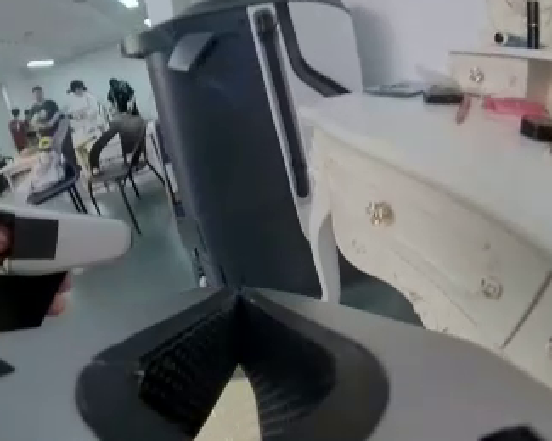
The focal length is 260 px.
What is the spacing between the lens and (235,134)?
65.8 cm

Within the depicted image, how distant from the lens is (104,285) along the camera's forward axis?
1.25m

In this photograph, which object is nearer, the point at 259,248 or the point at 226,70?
the point at 226,70

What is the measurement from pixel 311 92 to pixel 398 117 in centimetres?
36.5

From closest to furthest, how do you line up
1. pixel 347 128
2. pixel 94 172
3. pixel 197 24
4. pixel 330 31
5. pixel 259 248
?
pixel 347 128 → pixel 197 24 → pixel 330 31 → pixel 259 248 → pixel 94 172

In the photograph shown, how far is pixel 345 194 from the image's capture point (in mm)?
417

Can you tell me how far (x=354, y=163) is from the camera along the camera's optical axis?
364 millimetres

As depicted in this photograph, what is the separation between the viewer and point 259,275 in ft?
2.98

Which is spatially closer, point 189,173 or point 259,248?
point 189,173

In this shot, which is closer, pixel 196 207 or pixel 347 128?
pixel 347 128

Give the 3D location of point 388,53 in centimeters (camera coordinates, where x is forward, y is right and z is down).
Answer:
(70.6, 38.4, -52.1)

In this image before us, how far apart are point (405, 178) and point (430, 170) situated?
0.05 meters

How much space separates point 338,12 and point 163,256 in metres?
1.43

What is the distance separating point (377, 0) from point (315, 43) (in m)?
0.32

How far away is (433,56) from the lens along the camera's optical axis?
0.55m

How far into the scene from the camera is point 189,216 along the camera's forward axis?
2.654ft

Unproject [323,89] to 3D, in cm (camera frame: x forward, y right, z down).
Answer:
(65.6, 14.1, -35.9)

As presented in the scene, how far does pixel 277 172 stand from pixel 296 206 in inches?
5.10

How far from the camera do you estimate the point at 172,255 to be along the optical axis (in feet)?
4.67

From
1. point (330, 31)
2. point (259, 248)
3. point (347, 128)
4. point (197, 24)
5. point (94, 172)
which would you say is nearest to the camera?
point (347, 128)

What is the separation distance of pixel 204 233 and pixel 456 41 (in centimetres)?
86.4

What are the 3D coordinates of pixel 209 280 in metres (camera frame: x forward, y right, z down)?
(0.955, -0.242, 0.231)

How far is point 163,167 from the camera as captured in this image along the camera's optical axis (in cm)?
141.7
